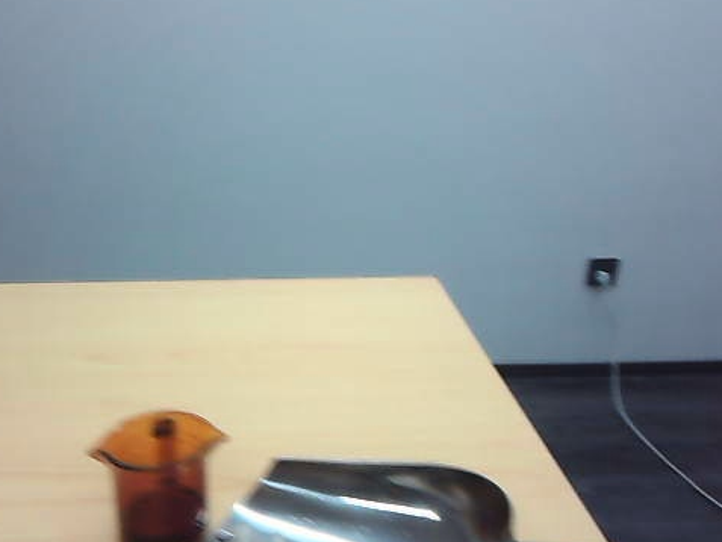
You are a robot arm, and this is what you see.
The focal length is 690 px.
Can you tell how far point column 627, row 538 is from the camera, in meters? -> about 1.542 meters
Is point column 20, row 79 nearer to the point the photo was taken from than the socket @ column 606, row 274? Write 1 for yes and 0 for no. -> 1
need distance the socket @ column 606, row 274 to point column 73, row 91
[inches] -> about 61.5 inches
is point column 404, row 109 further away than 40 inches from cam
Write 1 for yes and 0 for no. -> 1
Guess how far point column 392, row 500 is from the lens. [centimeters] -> about 38.0 centimeters
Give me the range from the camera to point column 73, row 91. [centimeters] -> about 166.7 centimeters
